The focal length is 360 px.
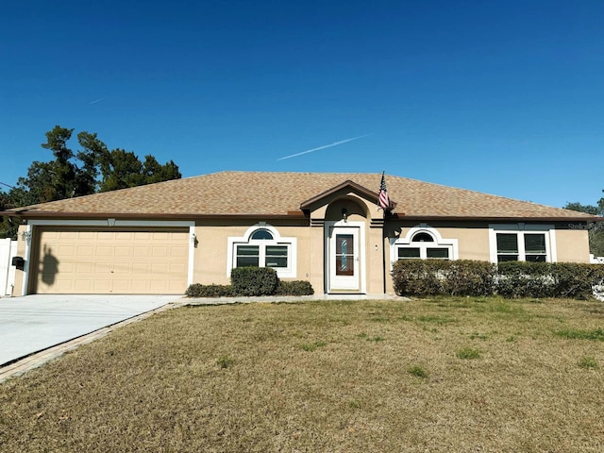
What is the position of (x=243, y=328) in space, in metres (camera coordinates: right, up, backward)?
(-1.15, -2.03, -7.07)

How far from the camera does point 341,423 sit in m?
3.26

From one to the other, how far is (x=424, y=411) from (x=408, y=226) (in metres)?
11.1

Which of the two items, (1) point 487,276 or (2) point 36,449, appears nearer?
(2) point 36,449

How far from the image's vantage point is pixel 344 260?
13789 mm

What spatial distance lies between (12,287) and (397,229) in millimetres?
14541

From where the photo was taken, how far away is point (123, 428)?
10.1ft

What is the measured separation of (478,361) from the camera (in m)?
5.04

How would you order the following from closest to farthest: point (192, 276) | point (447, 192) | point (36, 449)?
point (36, 449)
point (192, 276)
point (447, 192)

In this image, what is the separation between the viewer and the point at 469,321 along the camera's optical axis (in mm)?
7914

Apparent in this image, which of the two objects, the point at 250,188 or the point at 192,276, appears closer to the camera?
the point at 192,276

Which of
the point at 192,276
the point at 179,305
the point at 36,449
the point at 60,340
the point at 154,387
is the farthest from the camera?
the point at 192,276

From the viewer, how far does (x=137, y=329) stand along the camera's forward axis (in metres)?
6.94

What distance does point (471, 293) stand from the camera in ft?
41.8

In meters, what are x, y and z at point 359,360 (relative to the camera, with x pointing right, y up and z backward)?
(0.82, -1.91, -5.10)

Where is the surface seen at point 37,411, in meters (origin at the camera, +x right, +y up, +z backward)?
(-2.51, -1.75, -3.38)

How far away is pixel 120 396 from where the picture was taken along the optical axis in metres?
3.75

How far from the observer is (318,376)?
175 inches

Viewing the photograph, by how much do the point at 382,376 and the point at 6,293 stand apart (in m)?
14.6

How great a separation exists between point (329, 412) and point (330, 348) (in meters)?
2.23

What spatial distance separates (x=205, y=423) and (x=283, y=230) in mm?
10746

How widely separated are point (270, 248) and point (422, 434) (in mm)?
11001

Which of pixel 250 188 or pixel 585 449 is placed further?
pixel 250 188
